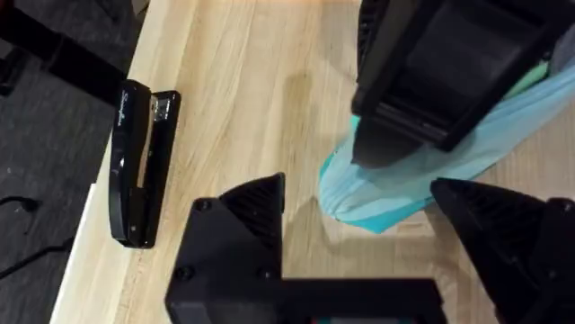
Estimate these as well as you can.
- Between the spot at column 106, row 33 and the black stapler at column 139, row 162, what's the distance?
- Roughly 2016 millimeters.
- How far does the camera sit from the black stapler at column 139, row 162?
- Looks like 353 millimeters.
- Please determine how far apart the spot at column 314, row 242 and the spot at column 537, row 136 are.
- 195 millimeters or so.
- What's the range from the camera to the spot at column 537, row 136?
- 252 millimeters or so.
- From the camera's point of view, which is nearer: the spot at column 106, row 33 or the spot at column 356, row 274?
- The spot at column 356, row 274 is in front.
